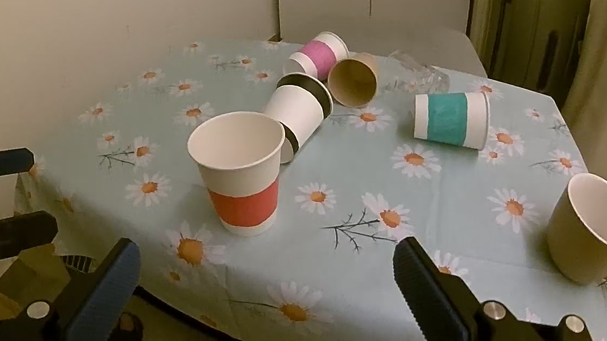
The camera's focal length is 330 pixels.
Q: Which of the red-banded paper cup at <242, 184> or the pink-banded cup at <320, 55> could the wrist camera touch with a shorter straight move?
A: the red-banded paper cup
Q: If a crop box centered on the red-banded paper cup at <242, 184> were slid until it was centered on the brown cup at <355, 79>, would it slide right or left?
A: right
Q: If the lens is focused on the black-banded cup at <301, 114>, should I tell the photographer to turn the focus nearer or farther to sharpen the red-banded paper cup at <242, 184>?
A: nearer
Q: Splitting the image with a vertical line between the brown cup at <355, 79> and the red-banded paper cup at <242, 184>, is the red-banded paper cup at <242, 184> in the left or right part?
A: left
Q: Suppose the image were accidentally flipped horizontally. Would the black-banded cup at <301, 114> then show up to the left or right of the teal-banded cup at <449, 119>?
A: right
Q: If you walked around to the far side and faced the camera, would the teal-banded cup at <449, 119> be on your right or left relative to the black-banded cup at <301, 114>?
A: left
